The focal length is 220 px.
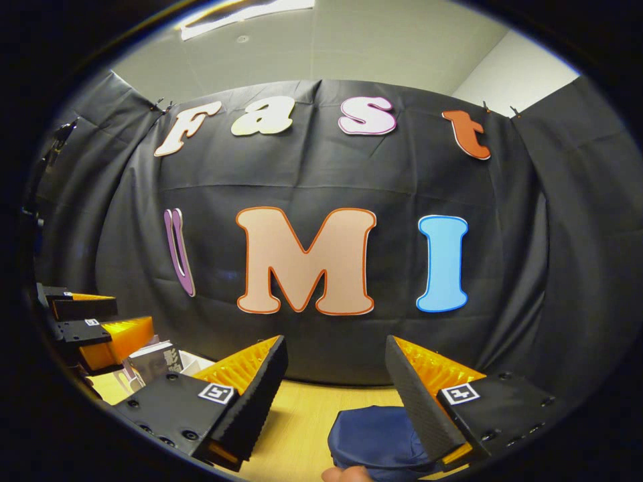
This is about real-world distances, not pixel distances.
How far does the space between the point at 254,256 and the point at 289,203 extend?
0.177m

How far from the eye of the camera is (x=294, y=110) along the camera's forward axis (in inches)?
22.13

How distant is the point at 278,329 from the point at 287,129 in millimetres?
646

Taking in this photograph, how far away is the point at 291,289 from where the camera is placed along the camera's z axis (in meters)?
0.514

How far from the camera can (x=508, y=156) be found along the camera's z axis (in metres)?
0.504

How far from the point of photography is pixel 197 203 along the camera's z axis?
22.68 inches

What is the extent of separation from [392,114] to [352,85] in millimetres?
210

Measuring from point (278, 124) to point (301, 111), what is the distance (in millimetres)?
91

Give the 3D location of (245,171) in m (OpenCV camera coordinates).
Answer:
(-0.221, -0.227, 0.559)

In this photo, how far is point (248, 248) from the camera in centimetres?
52.2

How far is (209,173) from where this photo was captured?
1.891 ft

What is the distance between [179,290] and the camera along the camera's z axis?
24.42 inches

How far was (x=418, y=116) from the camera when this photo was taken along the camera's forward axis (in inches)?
21.49

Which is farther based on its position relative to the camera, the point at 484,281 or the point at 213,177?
the point at 213,177

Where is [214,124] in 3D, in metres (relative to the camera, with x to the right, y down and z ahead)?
(-0.395, -0.473, 0.591)
